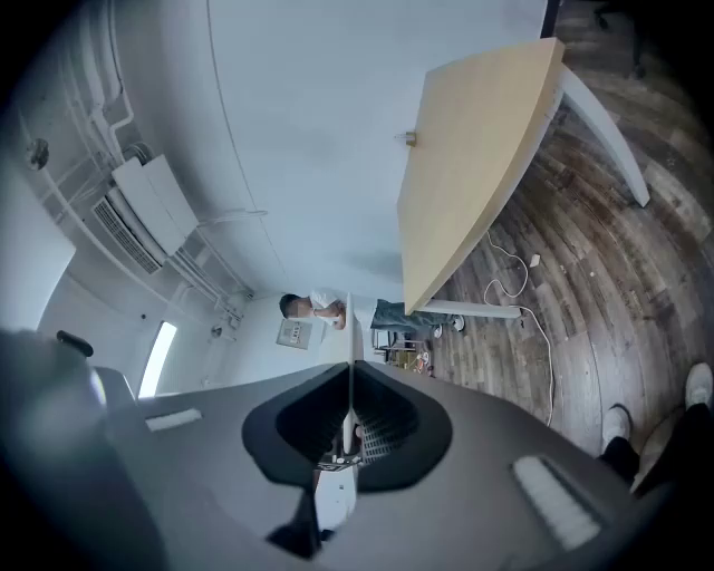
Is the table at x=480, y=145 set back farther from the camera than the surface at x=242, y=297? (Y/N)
N.

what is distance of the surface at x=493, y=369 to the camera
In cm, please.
The depth is 90.2cm.

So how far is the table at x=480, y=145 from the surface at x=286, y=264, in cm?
approx 258.3cm

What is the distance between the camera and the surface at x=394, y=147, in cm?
That's 98.2cm.

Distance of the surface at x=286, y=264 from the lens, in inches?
Estimated at 97.3in.

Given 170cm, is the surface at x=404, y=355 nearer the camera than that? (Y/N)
N.

